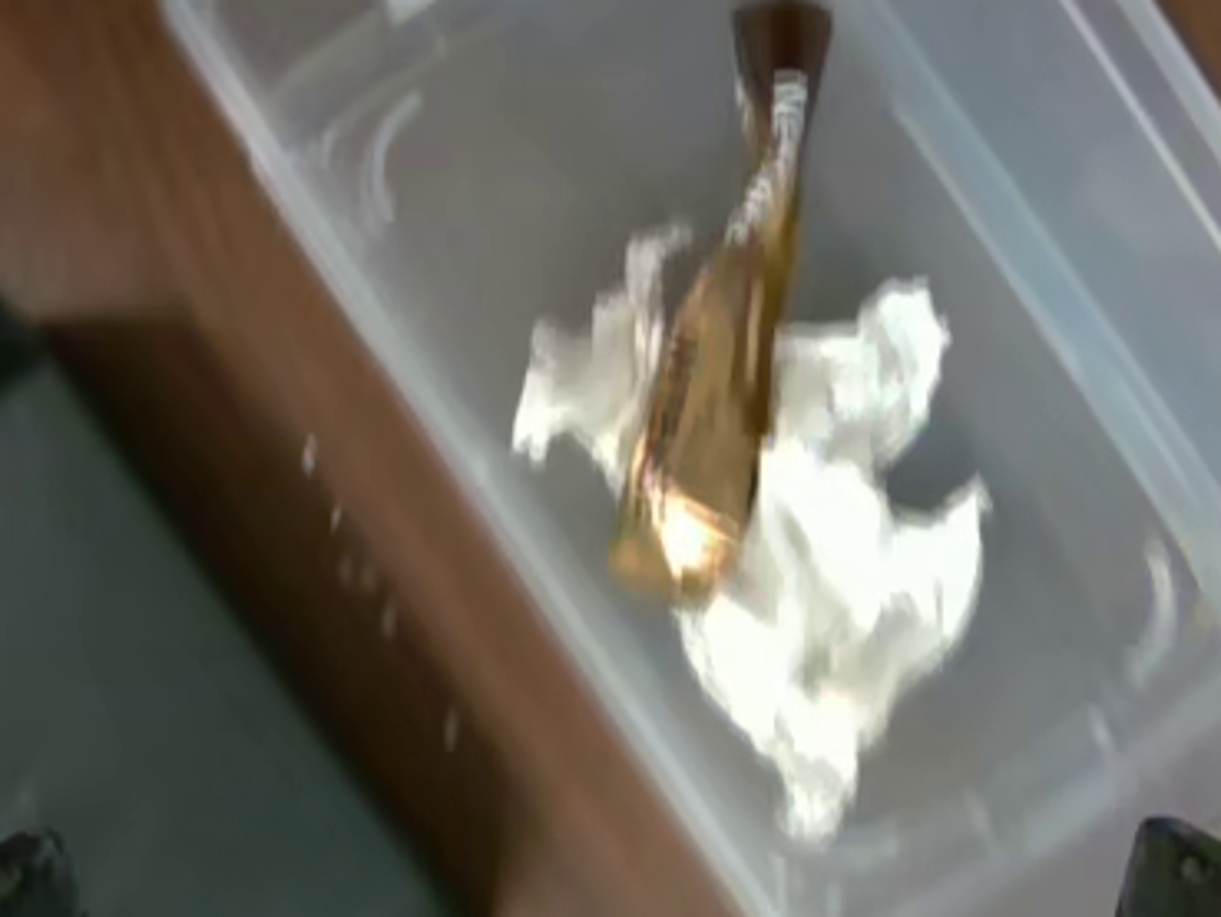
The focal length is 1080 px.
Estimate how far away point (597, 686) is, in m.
0.335
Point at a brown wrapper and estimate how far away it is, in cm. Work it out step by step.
Position in the image: (709, 405)
Opposite edges: (666, 594), (805, 4)
Apparent size = sqrt((805 - 666)^2 + (594 - 4)^2) = 606 px
Real size: about 17.1 cm
Distance from the camera = focal length * real size / apparent size = 1080 * 17.1 / 606 = 30.5 cm
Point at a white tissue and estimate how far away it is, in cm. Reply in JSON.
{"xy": [832, 620], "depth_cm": 31.3}
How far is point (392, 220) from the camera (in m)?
0.332
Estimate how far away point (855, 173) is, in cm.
33.9
